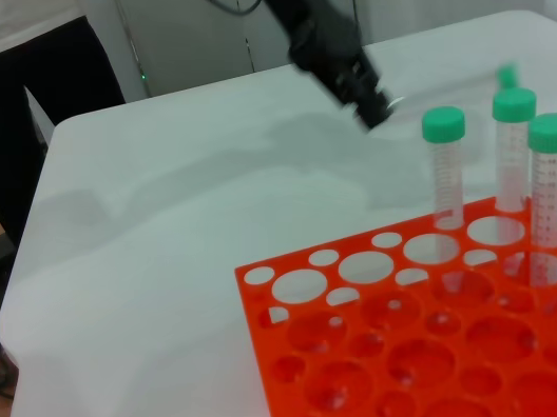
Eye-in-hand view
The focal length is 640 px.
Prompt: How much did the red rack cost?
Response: Can't tell from the photo.

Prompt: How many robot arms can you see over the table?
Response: One.

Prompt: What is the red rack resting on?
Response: A white table.

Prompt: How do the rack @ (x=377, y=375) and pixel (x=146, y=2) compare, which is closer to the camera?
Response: rack @ (x=377, y=375)

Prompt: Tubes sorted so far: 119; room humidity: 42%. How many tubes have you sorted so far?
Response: I have sorted 119 tubes so far.

